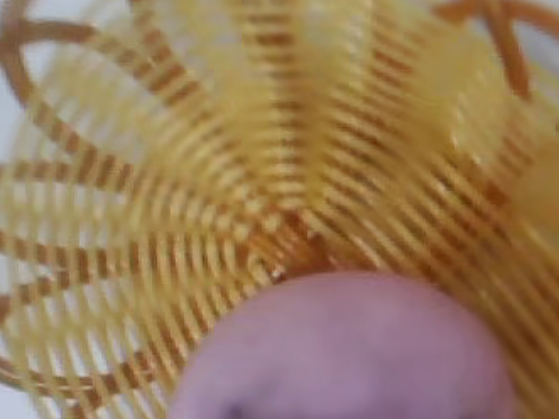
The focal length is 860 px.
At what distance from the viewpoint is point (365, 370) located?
0.385 feet

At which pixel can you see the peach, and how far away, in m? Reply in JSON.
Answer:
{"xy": [341, 370], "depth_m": 0.118}

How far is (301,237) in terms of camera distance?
156 millimetres

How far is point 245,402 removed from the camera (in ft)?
0.392

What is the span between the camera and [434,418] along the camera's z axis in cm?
11.6

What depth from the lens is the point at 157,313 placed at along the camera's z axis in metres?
0.166

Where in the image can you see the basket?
[367,102]

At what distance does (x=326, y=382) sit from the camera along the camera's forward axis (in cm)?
11.7

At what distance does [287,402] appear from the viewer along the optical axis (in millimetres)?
117
